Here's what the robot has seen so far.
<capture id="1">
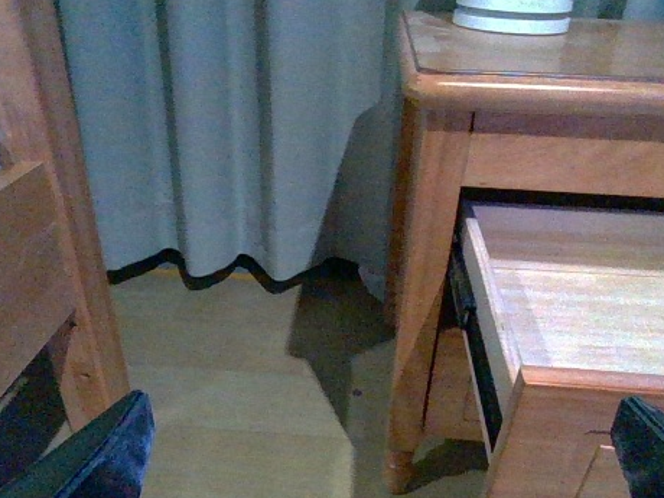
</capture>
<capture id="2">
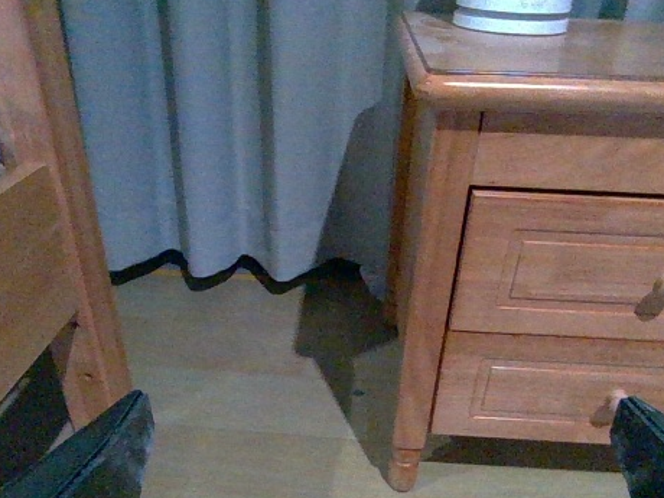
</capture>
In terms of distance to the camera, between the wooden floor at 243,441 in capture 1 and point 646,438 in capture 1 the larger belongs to the wooden floor at 243,441 in capture 1.
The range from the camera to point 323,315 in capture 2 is 40 inches.
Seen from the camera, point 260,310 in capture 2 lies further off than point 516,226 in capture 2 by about 21 inches.
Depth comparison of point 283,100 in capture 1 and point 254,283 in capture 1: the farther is point 254,283 in capture 1.
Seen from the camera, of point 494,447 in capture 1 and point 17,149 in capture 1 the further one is point 17,149 in capture 1.
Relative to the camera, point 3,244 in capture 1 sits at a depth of 18 inches.
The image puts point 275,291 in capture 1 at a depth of 43 inches.
